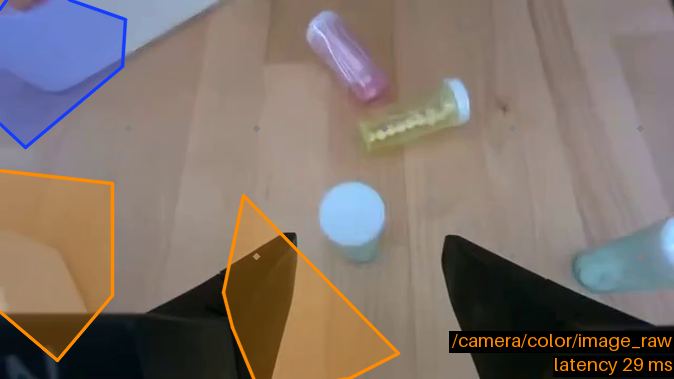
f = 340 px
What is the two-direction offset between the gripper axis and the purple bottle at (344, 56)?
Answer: left by 0.8 centimetres, up by 6.3 centimetres
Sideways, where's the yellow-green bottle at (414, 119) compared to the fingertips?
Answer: right by 3.3 centimetres
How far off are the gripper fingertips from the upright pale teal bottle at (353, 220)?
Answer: ~2.6 centimetres
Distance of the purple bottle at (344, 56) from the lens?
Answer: ~21.9 centimetres
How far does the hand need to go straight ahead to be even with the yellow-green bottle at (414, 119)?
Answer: ~10.6 centimetres
